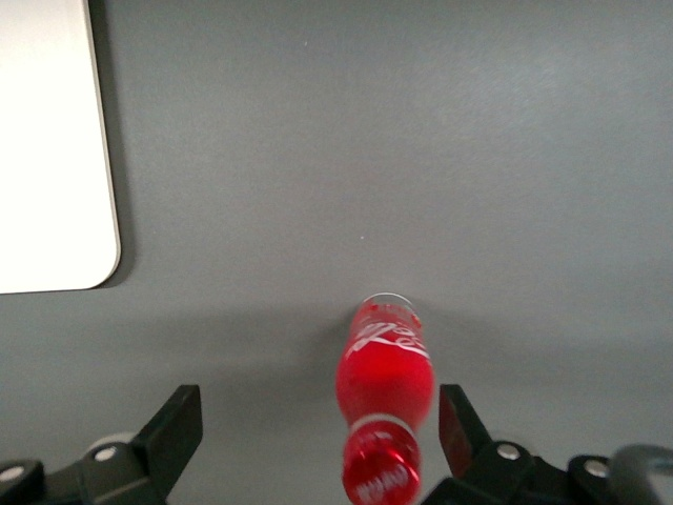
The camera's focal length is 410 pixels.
Give the distance from the end effector fingertips to the coke bottle. Round it.
4cm
